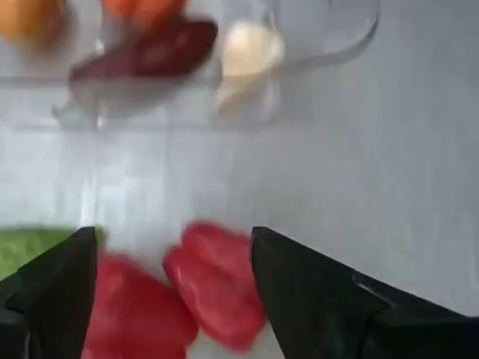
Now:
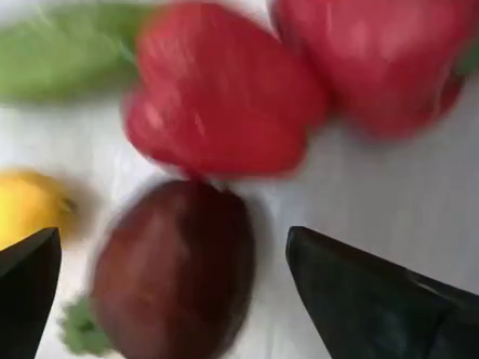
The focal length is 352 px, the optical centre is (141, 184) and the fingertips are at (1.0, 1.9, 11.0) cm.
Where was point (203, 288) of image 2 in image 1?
out of view
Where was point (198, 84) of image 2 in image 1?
[119, 332]
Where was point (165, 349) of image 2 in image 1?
out of view
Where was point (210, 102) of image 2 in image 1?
[128, 342]
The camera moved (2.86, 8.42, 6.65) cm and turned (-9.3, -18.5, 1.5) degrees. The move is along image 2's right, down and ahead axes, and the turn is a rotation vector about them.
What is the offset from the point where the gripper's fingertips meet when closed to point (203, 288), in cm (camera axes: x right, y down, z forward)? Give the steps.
In image 1: out of view, so can't triangulate
Depth ~ 12.1 cm
Right of the camera = (x - centre x) * depth / focal length = (203 - 141) * 12.1 / 352 = 2.1 cm
Down from the camera = (y - centre y) * depth / focal length = (288 - 184) * 12.1 / 352 = 3.6 cm
Offset = (right, down, depth) - fingertips = (2.1, 3.6, 12.1) - (1.0, 1.9, 11.0) = (1.1, 1.7, 1.1) cm
Would closing now pinch that exact spot? no
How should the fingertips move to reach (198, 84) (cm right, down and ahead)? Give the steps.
In image 1: (119, 332)
Lens distortion: small
Without the rotation = (119, 332) rotated by (9.3, 18.5, -1.5) degrees = (236, 271)
Disparity in y = 271 - 84 = 187 px
Pixels from centre = 271 - 184 = 87 px
Depth = (focal length * move down - pixels from centre * move ahead) / disparity = (352 * 8.42 - 87 * 6.65) / 187 = (2963.84 - 578.55) / 187 = 2385.29 / 187 = 12.8 cm
Right of the camera = (x - centre x) * depth / focal length = (198 - 141) * 12.8 / 352 = 2.1 cm
Down from the camera = (y - centre y) * depth / focal length = (84 - 184) * 12.8 / 352 = -3.6 cm
Offset = (right, down, depth) - fingertips = (2.1, -3.6, 12.8) - (1.0, 1.9, 11.0) = (1.1, -5.5, 1.8) cm
Would closing now pinch that exact spot? no
